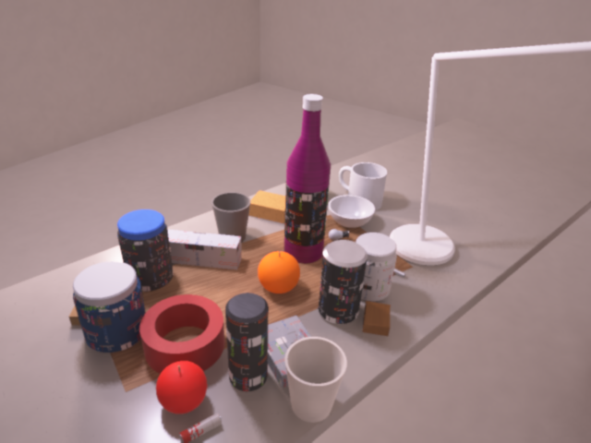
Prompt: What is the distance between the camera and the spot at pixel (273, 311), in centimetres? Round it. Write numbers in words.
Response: Seventy-five centimetres

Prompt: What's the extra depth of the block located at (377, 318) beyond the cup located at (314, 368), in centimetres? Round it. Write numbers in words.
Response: Eleven centimetres

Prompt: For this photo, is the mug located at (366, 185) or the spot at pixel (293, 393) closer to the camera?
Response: The spot at pixel (293, 393)

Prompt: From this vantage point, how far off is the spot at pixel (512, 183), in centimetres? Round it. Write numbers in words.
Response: One hundred seventeen centimetres

